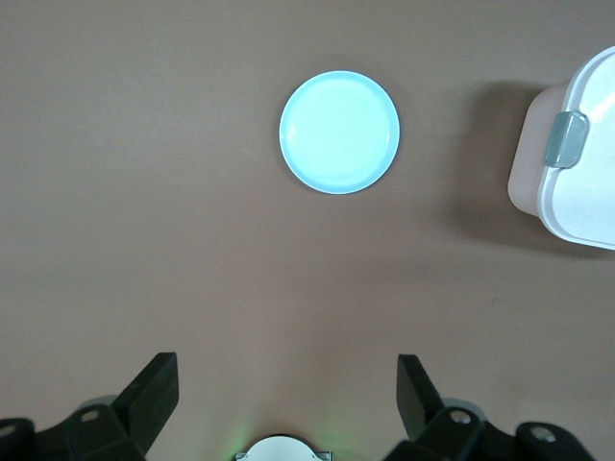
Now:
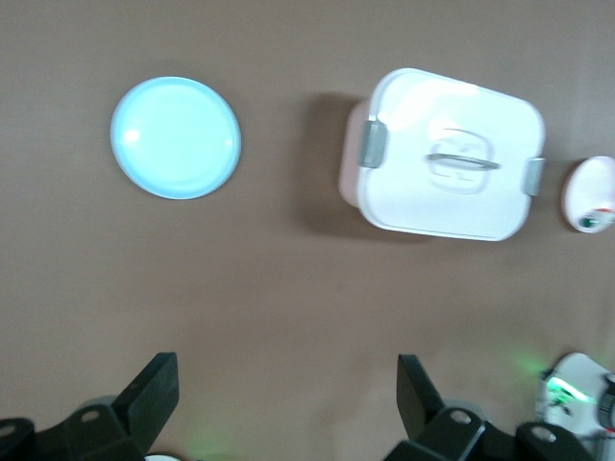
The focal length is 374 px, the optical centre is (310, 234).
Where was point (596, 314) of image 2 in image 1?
out of view
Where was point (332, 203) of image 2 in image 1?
[496, 206]
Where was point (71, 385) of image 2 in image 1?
[225, 357]
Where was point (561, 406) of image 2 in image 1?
out of view
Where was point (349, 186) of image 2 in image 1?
[524, 189]
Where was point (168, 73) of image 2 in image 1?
[334, 67]
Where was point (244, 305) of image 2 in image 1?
[387, 307]
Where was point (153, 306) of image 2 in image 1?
[300, 296]
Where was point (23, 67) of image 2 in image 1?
[212, 70]
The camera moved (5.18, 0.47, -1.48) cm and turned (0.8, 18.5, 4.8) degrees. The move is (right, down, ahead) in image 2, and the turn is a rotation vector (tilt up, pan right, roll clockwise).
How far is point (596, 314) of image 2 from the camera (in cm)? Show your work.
Match in image 1: out of view, so can't triangulate
Depth by eye ≈ 99.3 cm
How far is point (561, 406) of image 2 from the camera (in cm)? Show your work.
Match in image 1: out of view, so can't triangulate
Depth by eye ≈ 95.5 cm
